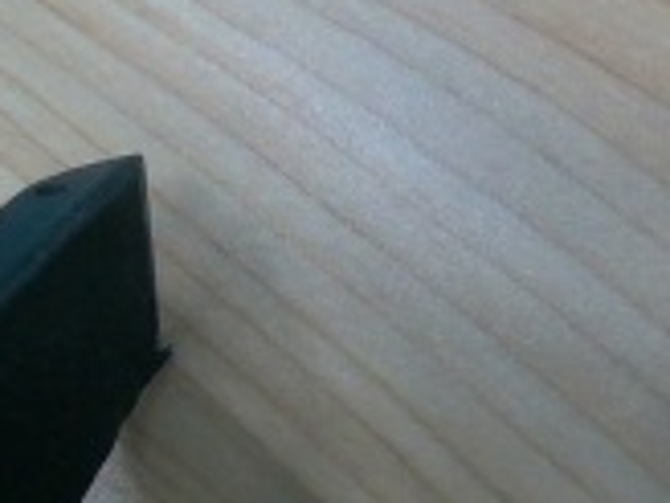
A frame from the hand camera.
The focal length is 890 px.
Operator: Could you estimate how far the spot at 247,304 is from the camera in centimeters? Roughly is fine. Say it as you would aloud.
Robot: eleven centimetres
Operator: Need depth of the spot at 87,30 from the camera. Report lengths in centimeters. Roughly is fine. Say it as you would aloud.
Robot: twelve centimetres
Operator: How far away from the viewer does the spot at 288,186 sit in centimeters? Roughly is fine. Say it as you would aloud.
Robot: eleven centimetres
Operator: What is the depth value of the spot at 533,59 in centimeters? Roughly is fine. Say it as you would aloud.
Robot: twelve centimetres
